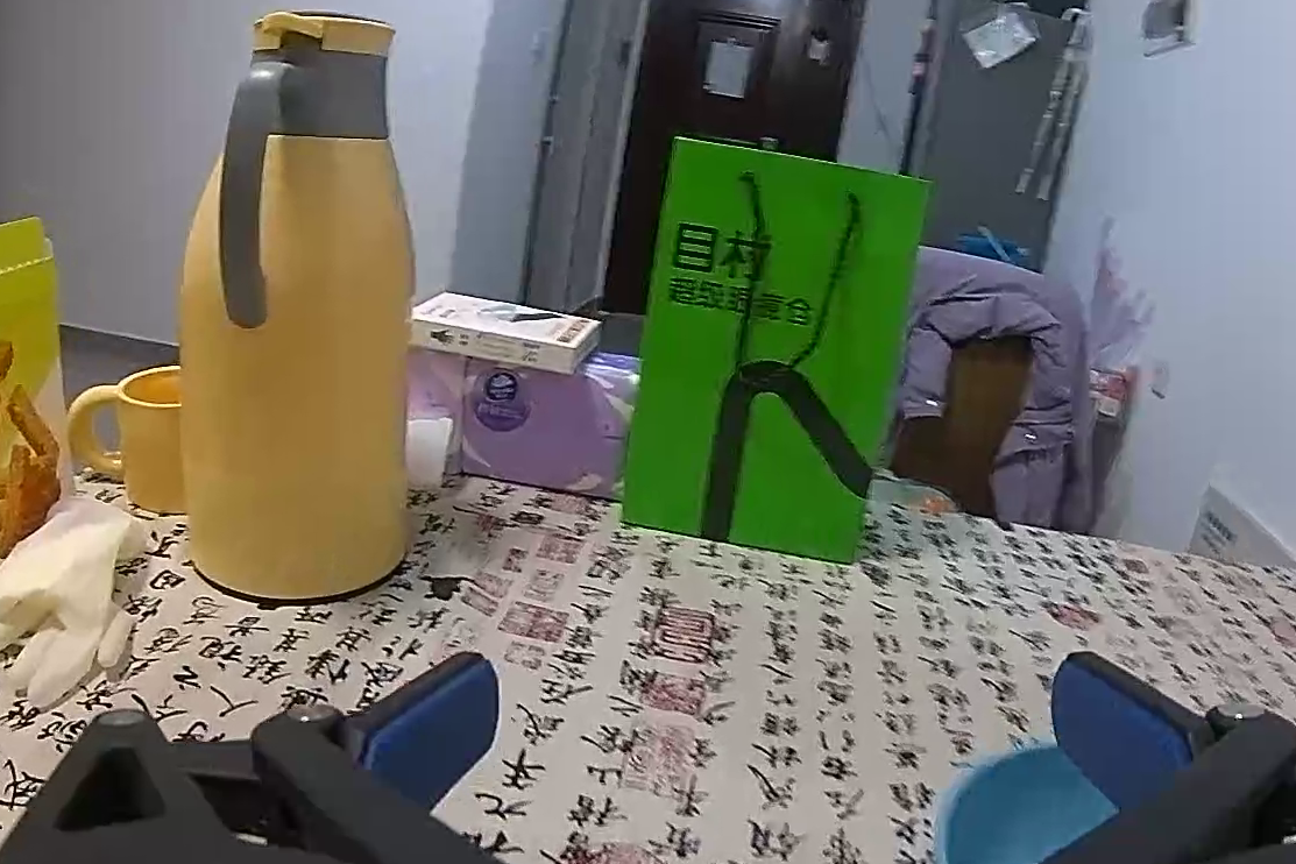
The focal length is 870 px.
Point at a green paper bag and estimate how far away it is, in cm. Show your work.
Position in the image: (784, 261)
Opposite edges: (740, 544), (801, 158)
Size in pixels = √((801 - 740)² + (544 - 158)²) = 391 px
Actual size ≈ 27.2 cm
Distance from the camera = focal length × actual size / size in pixels = 870 × 27.2 / 391 = 60.5 cm
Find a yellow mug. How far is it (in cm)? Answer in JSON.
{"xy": [143, 403], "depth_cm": 49.3}
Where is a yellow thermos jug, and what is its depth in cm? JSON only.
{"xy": [299, 250], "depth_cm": 37.7}
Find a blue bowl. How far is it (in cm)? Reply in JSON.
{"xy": [1017, 808], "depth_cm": 31.3}
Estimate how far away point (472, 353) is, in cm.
59.4
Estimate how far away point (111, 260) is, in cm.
259.8
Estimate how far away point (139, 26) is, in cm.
234.3
